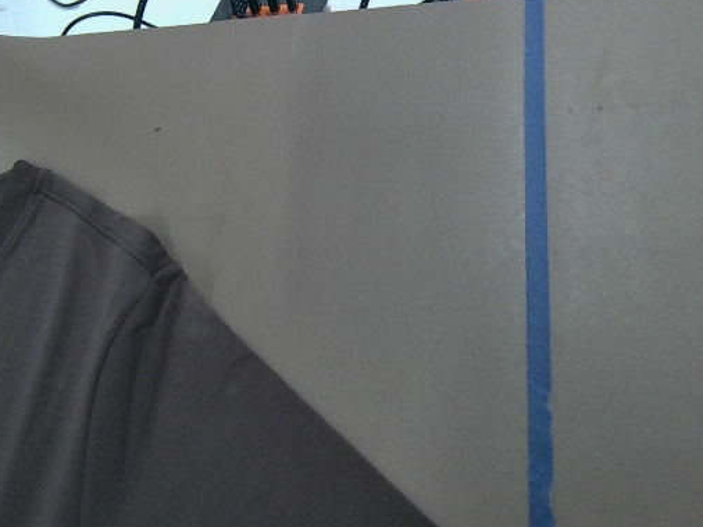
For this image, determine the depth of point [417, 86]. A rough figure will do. Point [417, 86] has a depth from the camera of 14 in.
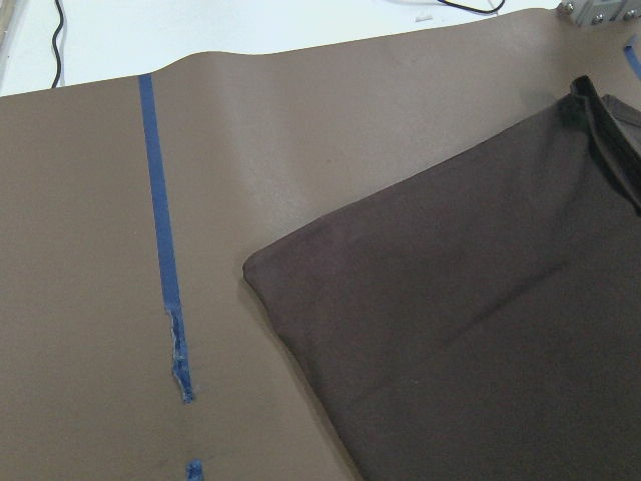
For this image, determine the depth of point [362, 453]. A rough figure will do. Point [362, 453] has a depth from the camera of 10 in.
